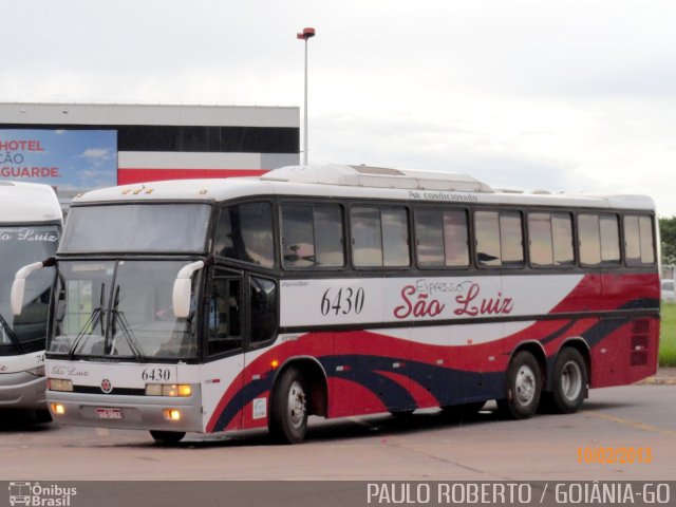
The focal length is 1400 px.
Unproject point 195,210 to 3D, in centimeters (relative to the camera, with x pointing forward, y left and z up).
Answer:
(1608, 164, 49)

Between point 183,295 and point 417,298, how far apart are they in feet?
16.4

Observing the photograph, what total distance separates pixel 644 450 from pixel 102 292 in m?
6.47

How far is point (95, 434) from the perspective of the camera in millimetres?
19172

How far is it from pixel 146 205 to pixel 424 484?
5511 millimetres

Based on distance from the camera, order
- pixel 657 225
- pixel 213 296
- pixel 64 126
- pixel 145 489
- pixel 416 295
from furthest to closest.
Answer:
1. pixel 64 126
2. pixel 657 225
3. pixel 416 295
4. pixel 213 296
5. pixel 145 489

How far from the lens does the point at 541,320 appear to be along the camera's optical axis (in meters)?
21.4

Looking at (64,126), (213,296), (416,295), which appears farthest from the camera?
(64,126)

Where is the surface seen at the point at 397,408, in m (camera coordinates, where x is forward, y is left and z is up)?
(18.69, -0.80, -2.07)

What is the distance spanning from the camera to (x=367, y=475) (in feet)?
43.9

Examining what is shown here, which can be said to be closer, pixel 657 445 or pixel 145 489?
pixel 145 489

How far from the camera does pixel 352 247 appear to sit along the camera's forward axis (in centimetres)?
1805

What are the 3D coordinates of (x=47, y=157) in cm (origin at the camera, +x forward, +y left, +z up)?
(7112, 1482, 487)

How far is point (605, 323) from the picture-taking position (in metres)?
22.8

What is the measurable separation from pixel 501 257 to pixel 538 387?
7.30 ft

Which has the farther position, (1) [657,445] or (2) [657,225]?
(2) [657,225]

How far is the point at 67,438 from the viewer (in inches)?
720

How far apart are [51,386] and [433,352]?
5.51m

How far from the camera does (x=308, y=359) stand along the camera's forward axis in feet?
56.4

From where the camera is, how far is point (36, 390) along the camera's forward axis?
18969 millimetres

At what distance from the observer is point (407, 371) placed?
18.8m

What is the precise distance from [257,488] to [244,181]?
215 inches

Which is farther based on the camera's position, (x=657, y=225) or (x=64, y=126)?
(x=64, y=126)
